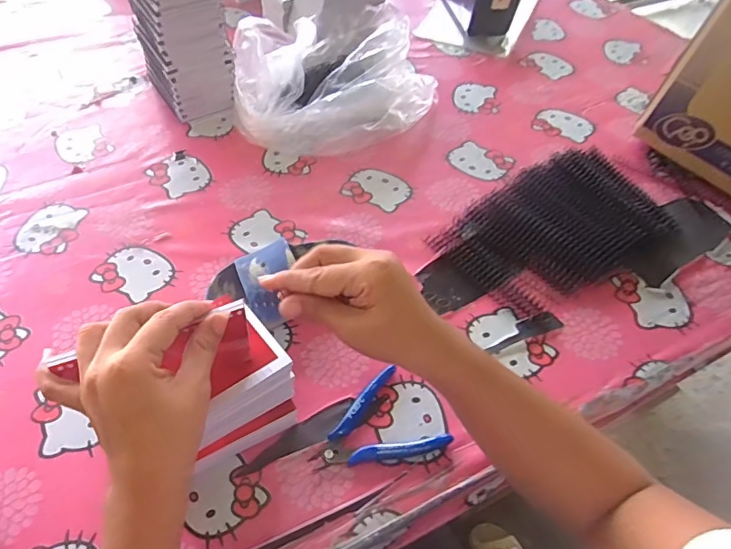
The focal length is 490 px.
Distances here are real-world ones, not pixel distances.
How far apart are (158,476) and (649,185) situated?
0.697 metres

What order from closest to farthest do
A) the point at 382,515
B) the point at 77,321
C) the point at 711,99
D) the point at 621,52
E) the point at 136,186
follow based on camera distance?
the point at 382,515 < the point at 77,321 < the point at 136,186 < the point at 711,99 < the point at 621,52

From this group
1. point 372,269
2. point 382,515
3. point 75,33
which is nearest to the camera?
point 372,269

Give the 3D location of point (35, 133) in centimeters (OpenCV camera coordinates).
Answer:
(-46.3, -19.7, 64.2)

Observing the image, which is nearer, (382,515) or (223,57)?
(382,515)

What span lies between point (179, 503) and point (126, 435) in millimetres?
50

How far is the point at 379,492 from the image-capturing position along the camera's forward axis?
0.409 metres

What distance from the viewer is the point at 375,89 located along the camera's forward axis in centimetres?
67.0

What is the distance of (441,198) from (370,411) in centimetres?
31.7

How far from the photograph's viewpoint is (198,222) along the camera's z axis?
58.0cm

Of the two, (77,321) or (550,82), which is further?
(550,82)

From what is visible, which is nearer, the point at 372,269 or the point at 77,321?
the point at 372,269

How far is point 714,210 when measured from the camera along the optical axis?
69.7 cm

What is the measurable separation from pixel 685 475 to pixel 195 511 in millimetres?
1378

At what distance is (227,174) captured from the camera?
0.637 metres

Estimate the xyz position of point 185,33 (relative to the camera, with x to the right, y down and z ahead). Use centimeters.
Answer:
(-23.2, -30.5, 61.7)

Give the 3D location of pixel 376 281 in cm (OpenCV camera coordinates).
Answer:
(0.5, 0.5, 31.6)

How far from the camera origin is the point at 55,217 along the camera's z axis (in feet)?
1.832

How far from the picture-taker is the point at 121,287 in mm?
508

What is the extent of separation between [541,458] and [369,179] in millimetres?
415

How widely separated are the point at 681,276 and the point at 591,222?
0.110 meters

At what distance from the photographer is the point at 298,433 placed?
1.409 feet

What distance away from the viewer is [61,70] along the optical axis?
75.4 centimetres
